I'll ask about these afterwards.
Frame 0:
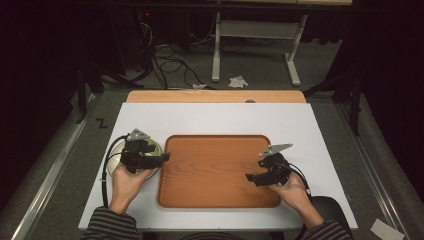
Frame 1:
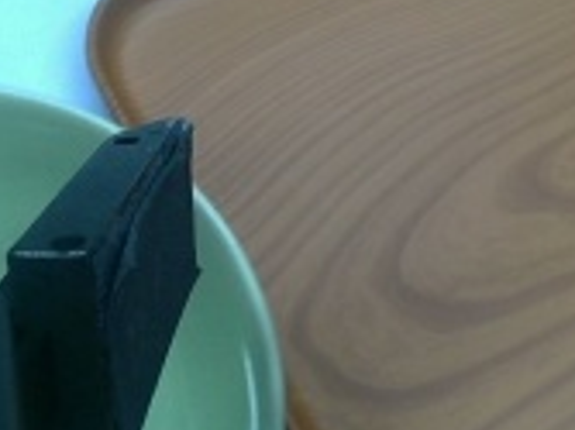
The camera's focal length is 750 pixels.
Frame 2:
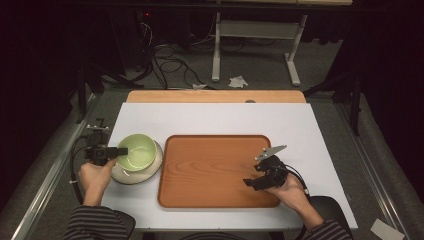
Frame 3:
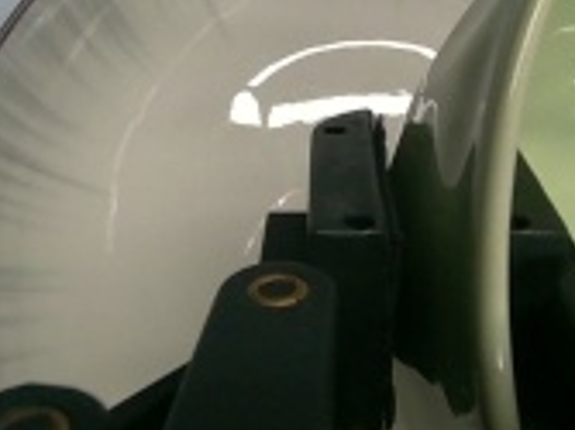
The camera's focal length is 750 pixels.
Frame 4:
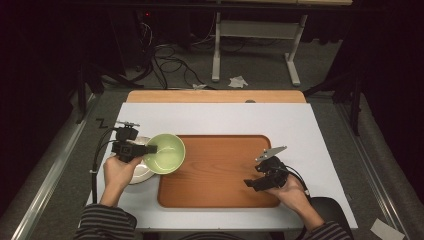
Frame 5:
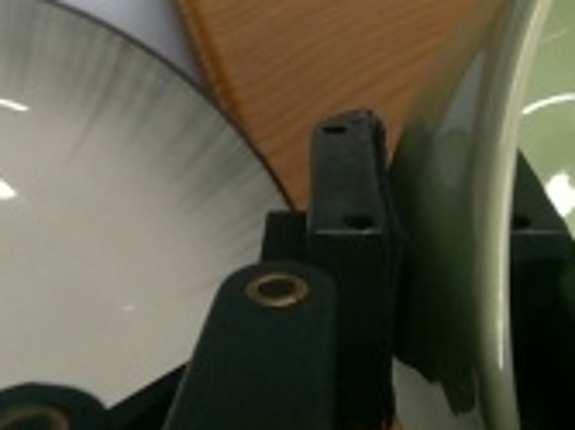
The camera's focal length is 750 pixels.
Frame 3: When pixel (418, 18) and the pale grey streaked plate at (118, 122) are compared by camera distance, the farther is pixel (418, 18).
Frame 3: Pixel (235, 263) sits 16 cm from the camera.
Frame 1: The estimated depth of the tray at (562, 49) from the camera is 24 cm.
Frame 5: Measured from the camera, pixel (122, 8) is 20 cm away.
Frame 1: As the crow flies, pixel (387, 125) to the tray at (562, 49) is 7 cm.
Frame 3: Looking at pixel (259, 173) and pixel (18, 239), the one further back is pixel (259, 173).
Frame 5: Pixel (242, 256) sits 18 cm from the camera.
